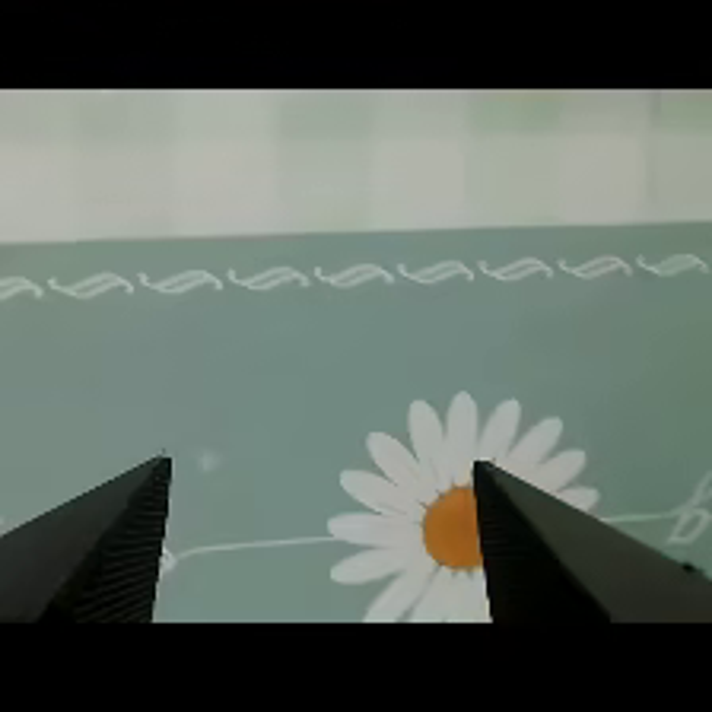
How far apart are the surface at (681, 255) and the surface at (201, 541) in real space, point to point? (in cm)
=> 23.9
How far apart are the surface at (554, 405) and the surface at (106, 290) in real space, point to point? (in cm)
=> 19.4
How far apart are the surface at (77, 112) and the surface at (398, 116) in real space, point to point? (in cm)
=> 12.7
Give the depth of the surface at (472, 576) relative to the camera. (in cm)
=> 32.8
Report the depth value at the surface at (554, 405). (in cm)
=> 33.1
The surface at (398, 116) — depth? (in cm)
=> 31.1
